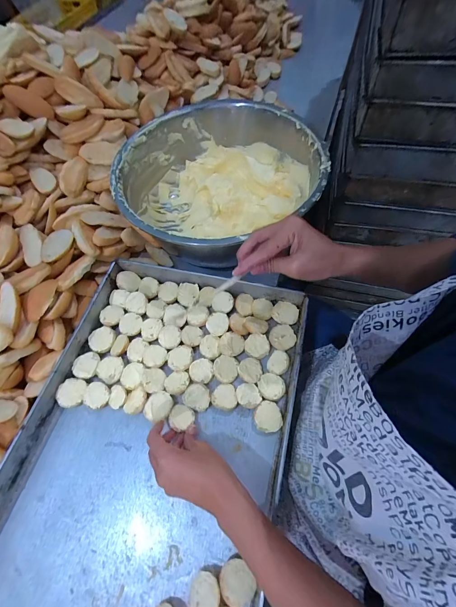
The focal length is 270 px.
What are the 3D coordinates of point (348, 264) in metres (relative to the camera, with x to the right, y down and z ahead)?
(0.137, -0.044, 0.309)

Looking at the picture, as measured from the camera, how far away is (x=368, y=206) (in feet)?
1.820

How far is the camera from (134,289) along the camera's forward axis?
20.75 inches

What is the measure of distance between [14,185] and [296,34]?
1.203 metres

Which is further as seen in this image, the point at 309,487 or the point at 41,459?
the point at 41,459

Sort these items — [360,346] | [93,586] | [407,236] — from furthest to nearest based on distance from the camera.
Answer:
[407,236]
[93,586]
[360,346]

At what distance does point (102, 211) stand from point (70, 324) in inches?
9.00

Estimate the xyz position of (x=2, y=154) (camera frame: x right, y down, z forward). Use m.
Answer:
(-0.402, -0.265, 0.486)

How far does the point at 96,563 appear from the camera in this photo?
0.353m

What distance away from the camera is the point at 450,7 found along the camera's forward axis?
0.289m

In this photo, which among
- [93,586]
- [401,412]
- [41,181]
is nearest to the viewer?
[401,412]

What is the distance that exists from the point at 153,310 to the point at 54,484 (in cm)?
29.3

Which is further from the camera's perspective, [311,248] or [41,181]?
[41,181]

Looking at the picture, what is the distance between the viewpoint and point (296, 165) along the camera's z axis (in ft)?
1.841

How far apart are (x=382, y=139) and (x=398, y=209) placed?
0.551 feet

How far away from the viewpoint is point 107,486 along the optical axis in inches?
15.37

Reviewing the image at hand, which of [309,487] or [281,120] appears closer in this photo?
[309,487]

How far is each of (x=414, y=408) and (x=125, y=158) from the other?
583mm

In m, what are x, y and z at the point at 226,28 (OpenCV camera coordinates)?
(-0.005, -0.802, 0.793)

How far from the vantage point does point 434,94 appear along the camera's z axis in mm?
367

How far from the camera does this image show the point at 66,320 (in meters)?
0.477

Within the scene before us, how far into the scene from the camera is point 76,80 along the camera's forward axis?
55.7cm

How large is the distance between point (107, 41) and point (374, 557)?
940 mm
